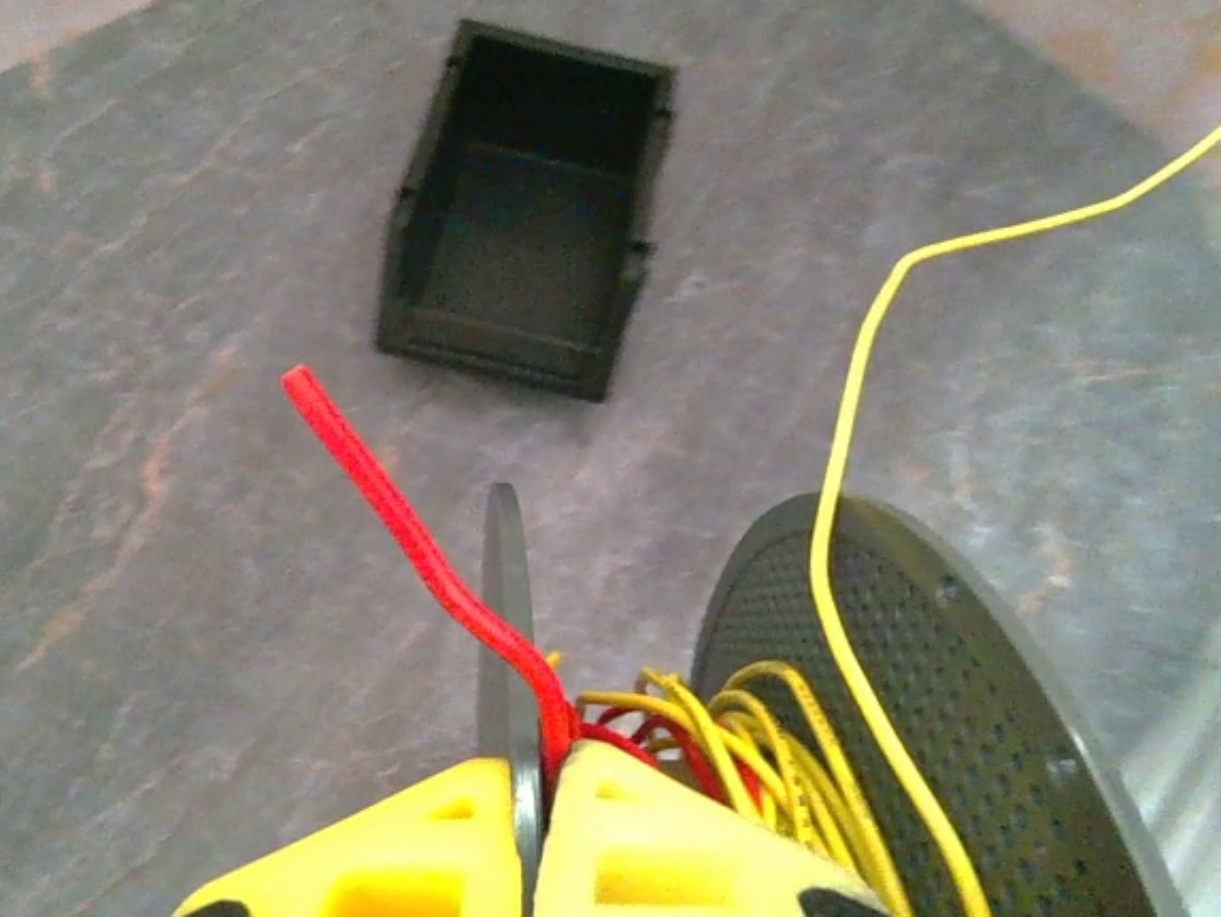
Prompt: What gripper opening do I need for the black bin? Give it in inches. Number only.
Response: 4.6

